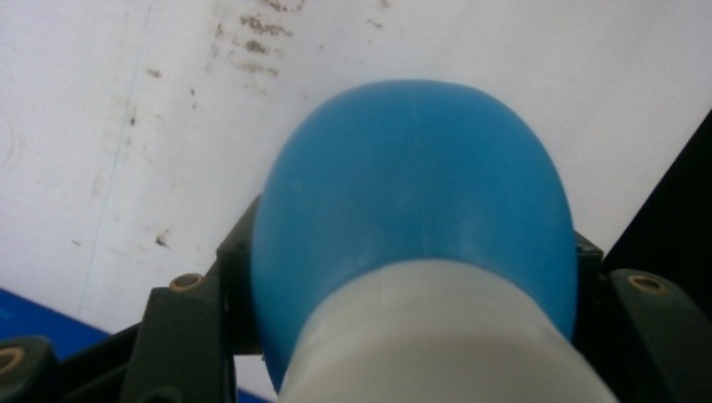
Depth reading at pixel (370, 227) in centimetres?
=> approx. 7.6 cm
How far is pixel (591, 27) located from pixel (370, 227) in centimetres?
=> approx. 19.0 cm
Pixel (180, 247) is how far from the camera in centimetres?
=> approx. 23.4 cm
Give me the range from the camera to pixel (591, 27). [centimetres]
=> approx. 18.8 cm
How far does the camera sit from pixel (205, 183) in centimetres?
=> approx. 22.2 cm
